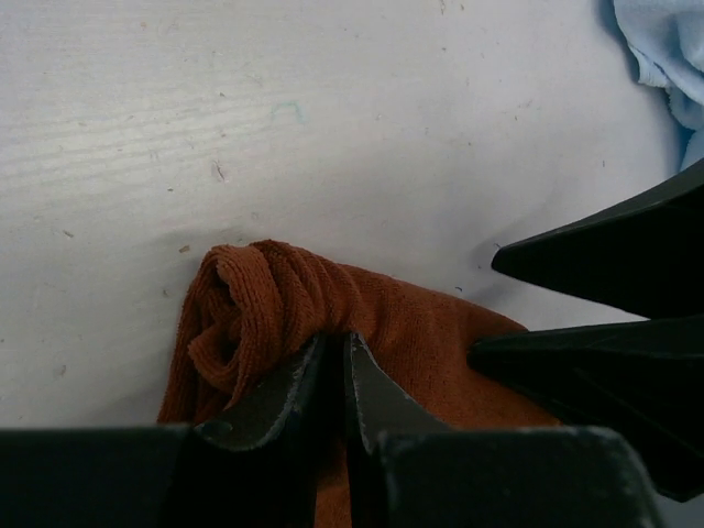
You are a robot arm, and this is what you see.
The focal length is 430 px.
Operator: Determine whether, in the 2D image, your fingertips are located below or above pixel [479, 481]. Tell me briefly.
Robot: The fingertips appear above pixel [479, 481] in the 2D image.
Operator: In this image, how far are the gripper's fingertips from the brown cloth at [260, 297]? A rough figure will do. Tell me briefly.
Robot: Looks like 3 cm.
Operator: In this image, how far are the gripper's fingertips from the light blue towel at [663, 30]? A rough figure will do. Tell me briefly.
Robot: Looks like 34 cm.
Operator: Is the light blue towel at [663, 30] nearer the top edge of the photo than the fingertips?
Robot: Yes.
